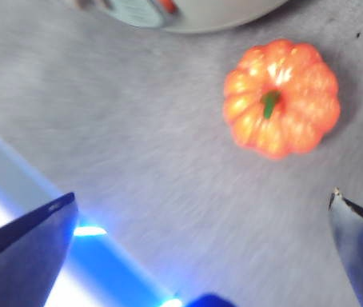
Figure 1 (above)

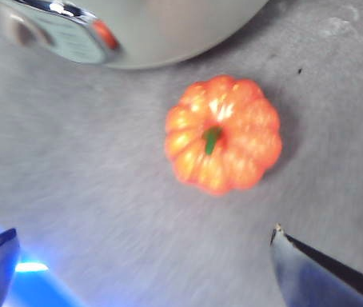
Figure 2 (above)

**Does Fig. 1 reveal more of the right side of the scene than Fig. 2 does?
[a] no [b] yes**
[a] no

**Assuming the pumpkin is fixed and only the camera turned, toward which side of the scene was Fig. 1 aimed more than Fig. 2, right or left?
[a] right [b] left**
[b] left

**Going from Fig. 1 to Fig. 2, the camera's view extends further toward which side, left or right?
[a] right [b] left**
[a] right

